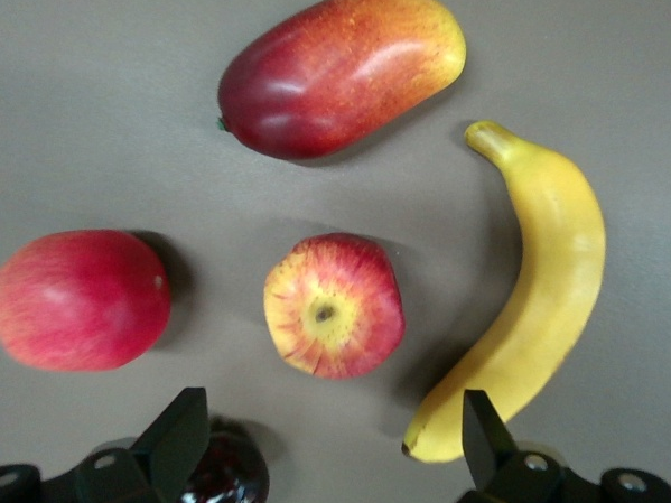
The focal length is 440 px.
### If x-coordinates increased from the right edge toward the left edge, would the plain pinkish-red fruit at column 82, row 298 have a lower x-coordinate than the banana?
no

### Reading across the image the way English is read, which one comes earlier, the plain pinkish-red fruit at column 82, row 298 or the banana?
the plain pinkish-red fruit

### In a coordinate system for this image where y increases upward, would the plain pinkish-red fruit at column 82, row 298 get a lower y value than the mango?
yes

